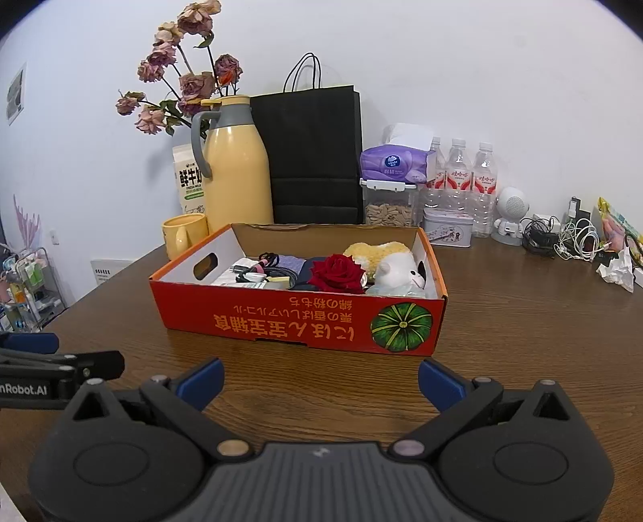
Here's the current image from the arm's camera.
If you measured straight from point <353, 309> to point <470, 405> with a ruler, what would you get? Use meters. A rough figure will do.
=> 0.20 meters
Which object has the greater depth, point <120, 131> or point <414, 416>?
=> Point <120, 131>
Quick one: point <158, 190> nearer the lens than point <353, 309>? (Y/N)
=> N
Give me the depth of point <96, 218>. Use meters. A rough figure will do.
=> 0.97 meters
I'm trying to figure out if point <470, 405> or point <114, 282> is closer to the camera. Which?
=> Point <470, 405>
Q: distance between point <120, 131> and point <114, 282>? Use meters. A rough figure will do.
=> 0.69 meters
